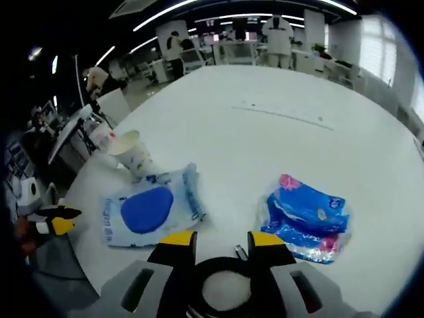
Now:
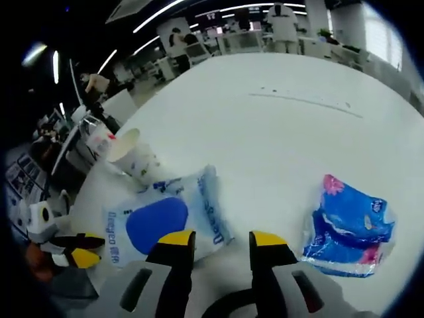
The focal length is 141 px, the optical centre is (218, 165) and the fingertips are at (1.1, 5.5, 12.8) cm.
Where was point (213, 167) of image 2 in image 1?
[194, 164]
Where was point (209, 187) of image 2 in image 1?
[191, 180]
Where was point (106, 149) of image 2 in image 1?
[107, 145]
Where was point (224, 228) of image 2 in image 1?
[200, 209]
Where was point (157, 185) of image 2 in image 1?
[149, 178]
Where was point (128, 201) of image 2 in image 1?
[124, 189]
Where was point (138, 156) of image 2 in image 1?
[136, 151]
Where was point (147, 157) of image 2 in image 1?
[143, 154]
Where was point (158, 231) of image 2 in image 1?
[149, 214]
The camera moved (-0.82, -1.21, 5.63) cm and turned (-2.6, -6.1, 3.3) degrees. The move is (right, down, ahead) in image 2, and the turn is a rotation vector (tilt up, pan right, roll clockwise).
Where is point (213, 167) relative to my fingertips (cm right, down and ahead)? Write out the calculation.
Same point in image 1: (194, 164)
Lens distortion: small
Corrected for the turn = (194, 164) rotated by (2.6, 6.1, -3.3) degrees = (209, 159)
Disparity in y = 159 − 167 = -8 px, too small to triangulate
Depth ≈ 18.7 cm
Right of the camera = (x − centre x) × depth ÷ focal length = (213 − 218) × 18.7 ÷ 141 = -0.7 cm
Down from the camera = (y − centre y) × depth ÷ focal length = (167 − 165) × 18.7 ÷ 141 = 0.3 cm
From the fingertips = (right, down, depth) − fingertips = (-0.7, 0.3, 18.7) − (1.1, 5.5, 12.8) = (-1.8, -5.2, 5.9) cm
Between the fingers? no
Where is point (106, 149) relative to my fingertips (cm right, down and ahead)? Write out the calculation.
Same point in image 1: (107, 145)
Lens distortion: too large to triangulate
Depth ≈ 20.5 cm
Right of the camera ≈ -21.6 cm
Down from the camera ≈ -3.1 cm
From the fingertips = (right, down, depth) − fingertips = (-21.6, -3.1, 20.5) − (1.1, 5.5, 12.8) = (-22.7, -8.6, 7.7) cm
Between the fingers? no
